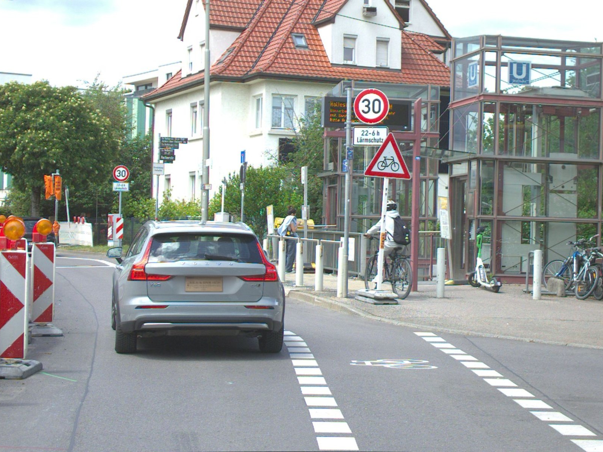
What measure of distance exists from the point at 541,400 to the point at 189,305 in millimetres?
3777

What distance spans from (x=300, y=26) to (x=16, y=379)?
1810 inches

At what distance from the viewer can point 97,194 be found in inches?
2580

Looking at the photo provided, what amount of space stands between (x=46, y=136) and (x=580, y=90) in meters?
33.1

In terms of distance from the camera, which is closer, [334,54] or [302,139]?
[302,139]

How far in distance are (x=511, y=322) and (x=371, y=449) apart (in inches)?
406

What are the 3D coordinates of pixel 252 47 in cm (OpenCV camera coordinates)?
(-216, -783, 5696)

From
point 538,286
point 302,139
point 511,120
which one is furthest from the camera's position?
point 302,139

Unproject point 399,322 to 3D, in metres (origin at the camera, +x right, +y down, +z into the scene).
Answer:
(1.42, 1.39, 18.75)

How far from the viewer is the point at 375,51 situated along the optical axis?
186ft

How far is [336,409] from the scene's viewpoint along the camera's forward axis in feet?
34.4

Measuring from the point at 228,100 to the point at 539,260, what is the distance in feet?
111

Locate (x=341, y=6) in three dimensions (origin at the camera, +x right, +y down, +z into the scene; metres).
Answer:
(1.77, -9.75, 57.63)

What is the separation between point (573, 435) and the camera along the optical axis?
9445 mm

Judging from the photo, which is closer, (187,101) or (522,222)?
(522,222)

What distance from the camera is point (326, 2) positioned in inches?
2306

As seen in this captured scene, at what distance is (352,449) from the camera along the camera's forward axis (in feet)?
28.4

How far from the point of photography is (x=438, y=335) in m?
17.4

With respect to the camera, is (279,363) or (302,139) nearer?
(279,363)

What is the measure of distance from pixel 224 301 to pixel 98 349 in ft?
7.14

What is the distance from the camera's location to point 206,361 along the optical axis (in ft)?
44.9

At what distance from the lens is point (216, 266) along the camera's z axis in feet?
43.4

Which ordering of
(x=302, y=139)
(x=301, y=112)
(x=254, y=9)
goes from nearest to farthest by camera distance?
(x=302, y=139), (x=301, y=112), (x=254, y=9)
